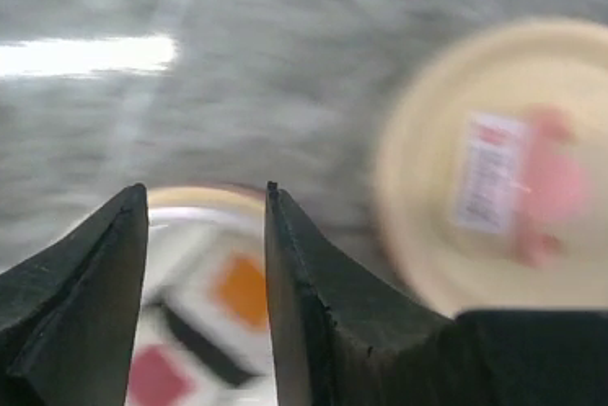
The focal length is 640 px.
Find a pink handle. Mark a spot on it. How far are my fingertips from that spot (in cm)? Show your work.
Where the fingertips would meet: at (203, 205), depth ≈ 14.9 cm
Pink handle: at (551, 181), depth ≈ 21.9 cm
Ahead = object depth − fingertip depth = 21.9 − 14.9 = 7.0 cm
Right of the fingertips ≈ 11.7 cm
Down from the fingertips ≈ 0.1 cm
Distance = √(ahead² + right² + down²) = √(7.0² + 11.7² + 0.1²) = 13.6 cm
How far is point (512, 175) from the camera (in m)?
0.221
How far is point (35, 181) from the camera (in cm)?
26.0
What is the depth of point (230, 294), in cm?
21.4
